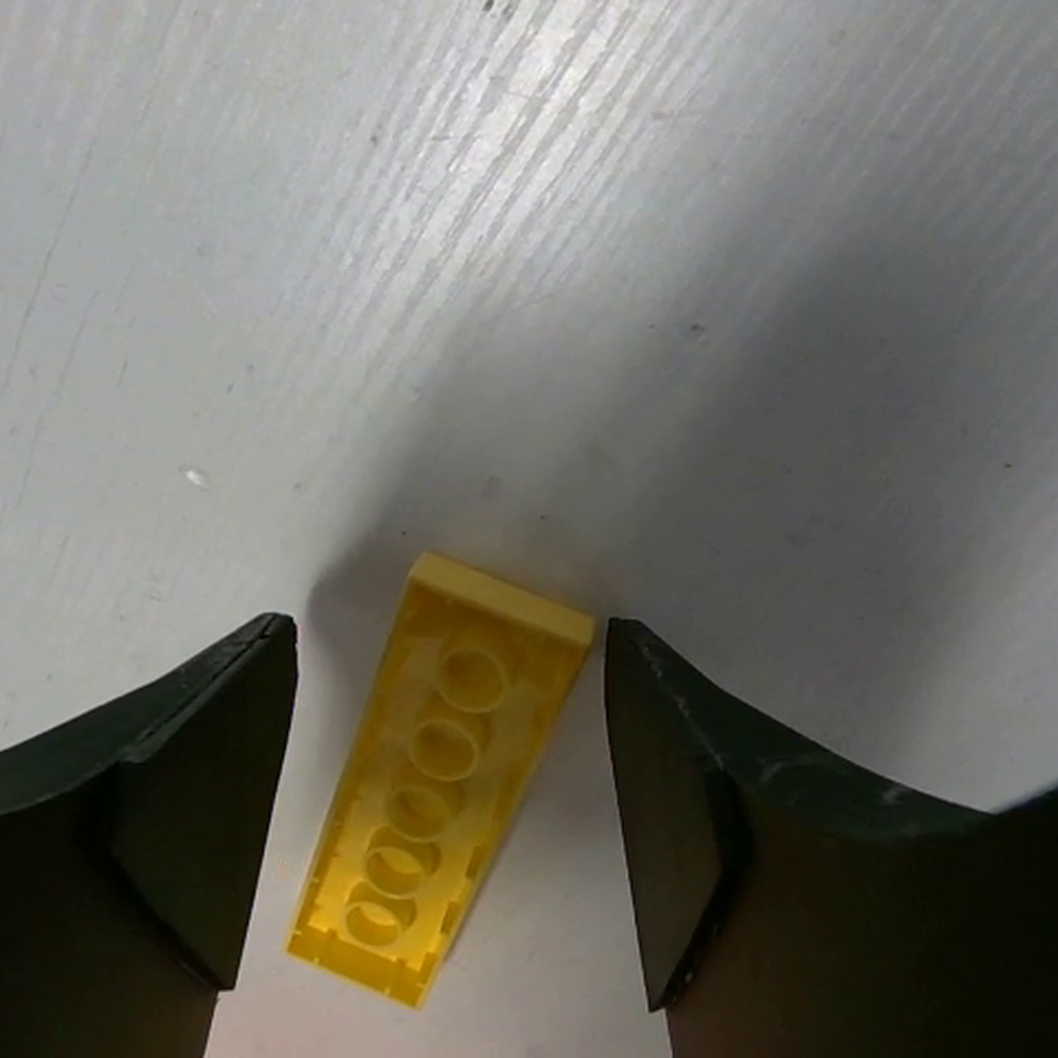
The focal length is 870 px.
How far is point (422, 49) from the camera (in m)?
0.122
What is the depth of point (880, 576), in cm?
13.7
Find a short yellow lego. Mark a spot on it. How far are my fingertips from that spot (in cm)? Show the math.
Where the fingertips would meet: pixel (445, 635), depth ~ 14.9 cm
Short yellow lego: pixel (481, 662), depth ~ 14.4 cm
Forward = object depth - fingertip depth = 14.4 - 14.9 = -0.5 cm
Right of the fingertips ~ 0.6 cm
Down from the fingertips ~ 0.4 cm
Total distance = sqrt(forward**2 + right**2 + down**2) = sqrt((-0.5)**2 + 0.6**2 + 0.4**2) = 0.9 cm
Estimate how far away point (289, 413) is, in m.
0.148
